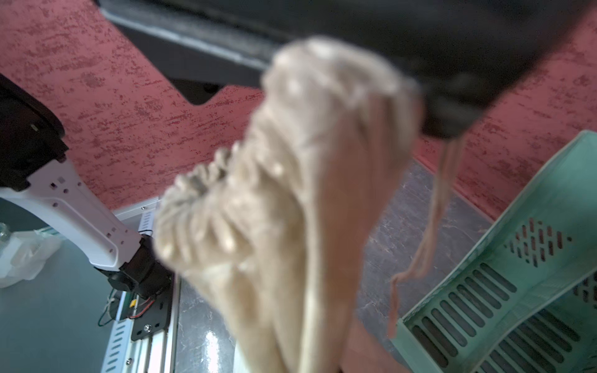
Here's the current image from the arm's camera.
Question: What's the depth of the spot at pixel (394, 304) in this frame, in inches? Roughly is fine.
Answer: 15in

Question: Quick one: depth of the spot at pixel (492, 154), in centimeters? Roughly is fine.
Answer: 46cm

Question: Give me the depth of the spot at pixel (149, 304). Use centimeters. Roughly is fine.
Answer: 45cm

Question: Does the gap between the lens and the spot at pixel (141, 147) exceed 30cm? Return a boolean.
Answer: true

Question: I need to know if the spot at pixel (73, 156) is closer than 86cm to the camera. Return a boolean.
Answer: true

